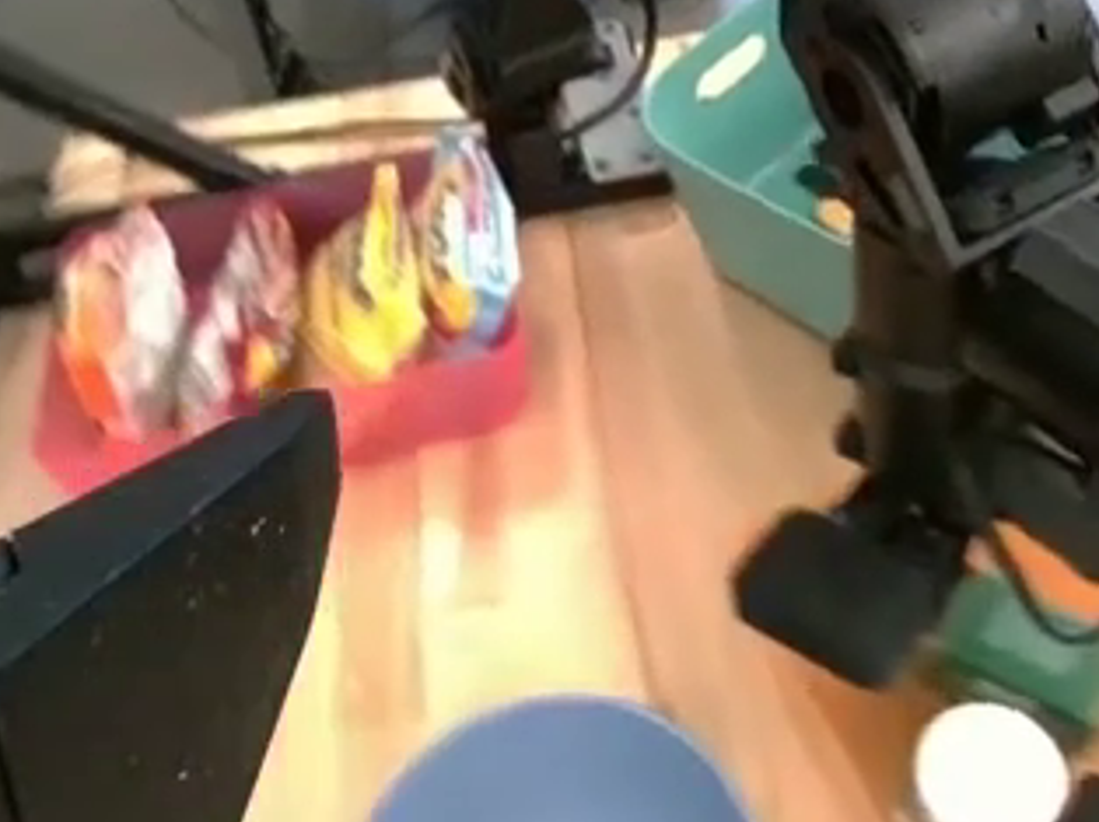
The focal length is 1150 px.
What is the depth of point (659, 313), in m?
0.68
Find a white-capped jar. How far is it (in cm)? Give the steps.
Location: (999, 771)
Endpoints: (915, 794), (1069, 794)
Size in pixels = 1069 - 915 = 154 px
Actual size ~ 4.8 cm
Distance from the camera = focal length * actual size / size in pixels = 1150 * 4.8 / 154 = 35.8 cm
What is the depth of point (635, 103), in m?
0.80
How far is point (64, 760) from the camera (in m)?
0.07
